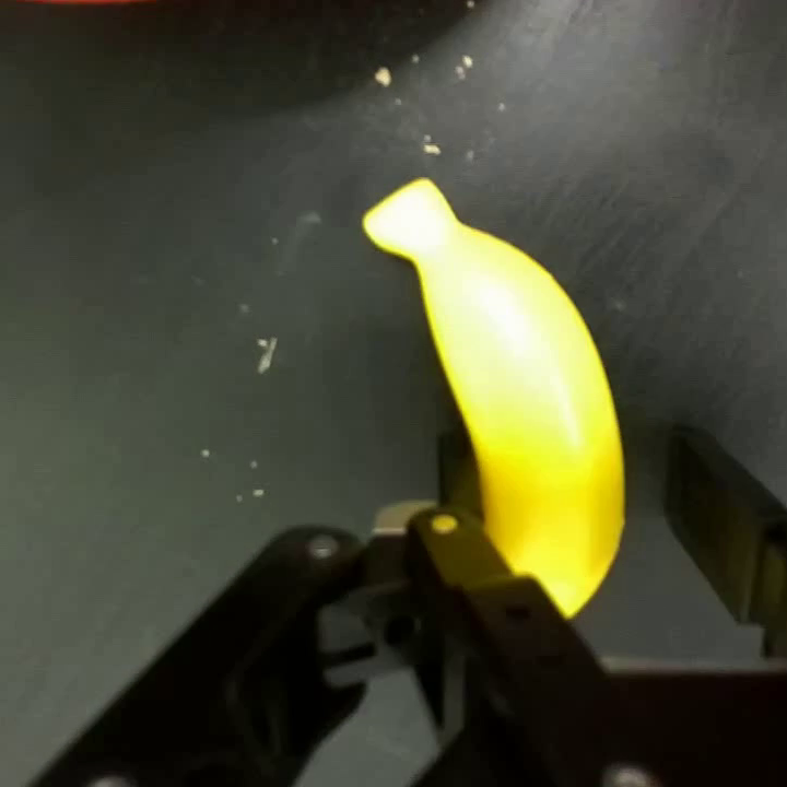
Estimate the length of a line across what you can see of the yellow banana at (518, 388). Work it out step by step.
True size: about 2.8 cm
Opposite edges: (459, 412), (599, 356)
Apparent size = sqrt((599 - 459)^2 + (412 - 356)^2) = 151 px
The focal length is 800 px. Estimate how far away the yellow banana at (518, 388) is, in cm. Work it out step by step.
Distance = focal length * true size / apparent size = 800 * 2.8 / 151 = 14.8 cm
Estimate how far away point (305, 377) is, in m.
0.180
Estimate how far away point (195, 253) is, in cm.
17.4
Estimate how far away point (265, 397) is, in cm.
18.3
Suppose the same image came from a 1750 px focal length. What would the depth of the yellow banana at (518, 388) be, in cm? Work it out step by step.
Distance = focal length * true size / apparent size = 1750 * 2.8 / 151 = 32.5 cm
